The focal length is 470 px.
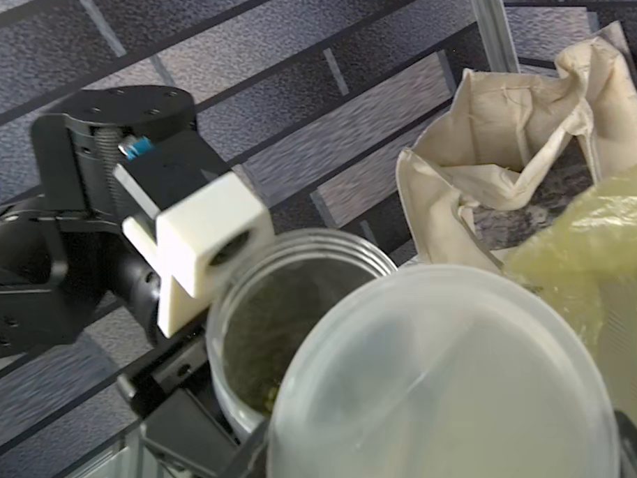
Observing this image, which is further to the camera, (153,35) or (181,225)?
(153,35)

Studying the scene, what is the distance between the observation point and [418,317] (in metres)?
0.093

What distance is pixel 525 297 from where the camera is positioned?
0.087 m

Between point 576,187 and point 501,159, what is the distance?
10.8cm

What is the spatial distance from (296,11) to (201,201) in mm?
552

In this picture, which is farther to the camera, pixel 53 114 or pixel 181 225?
pixel 53 114

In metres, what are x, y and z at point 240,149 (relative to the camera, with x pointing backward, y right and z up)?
(-0.708, -0.105, 0.122)

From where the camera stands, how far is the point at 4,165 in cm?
64.9

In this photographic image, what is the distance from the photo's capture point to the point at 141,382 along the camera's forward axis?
22.4 cm

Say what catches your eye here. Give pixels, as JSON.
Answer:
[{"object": "smaller jar", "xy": [441, 426]}]

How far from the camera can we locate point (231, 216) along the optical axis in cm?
17.6

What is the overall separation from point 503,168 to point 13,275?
1.559 feet

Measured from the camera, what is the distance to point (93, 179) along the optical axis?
0.257 metres

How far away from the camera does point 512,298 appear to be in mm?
88

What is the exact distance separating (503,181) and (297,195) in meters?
0.336

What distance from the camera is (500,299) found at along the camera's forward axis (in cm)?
8.9

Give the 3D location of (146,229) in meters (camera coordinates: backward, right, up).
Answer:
(-0.192, -0.059, 0.005)
